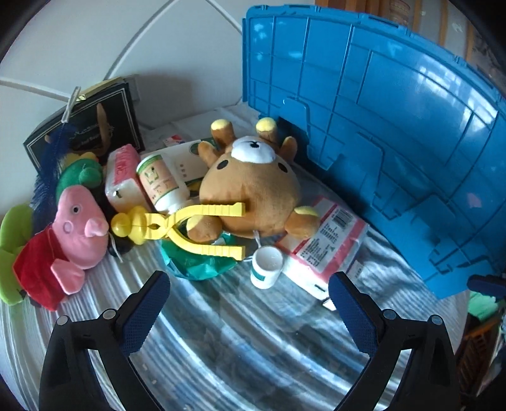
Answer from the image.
Which way across the photo must the brown plush bear be dragged so that it reaches the blue plastic container located at (379, 127)? Answer right or left. Right.
Moving the blue plastic container located at (379, 127) toward the white medicine bottle: is that a move to the left or to the right in this view? Left.
Taking the blue plastic container located at (379, 127) as the reference point, is the small white cup to the right or to the left in the picture? Left.
Versus the white medicine bottle, is the pink-and-white packet further right or further left in the image? Right.
Does the small white cup stay within the width that fits between gripper fingers opened to 2 cm? True or false? False.
If the robot picked up the white medicine bottle, which way would it have to carry it in the image to reach the pink-and-white packet, down or up? Down.
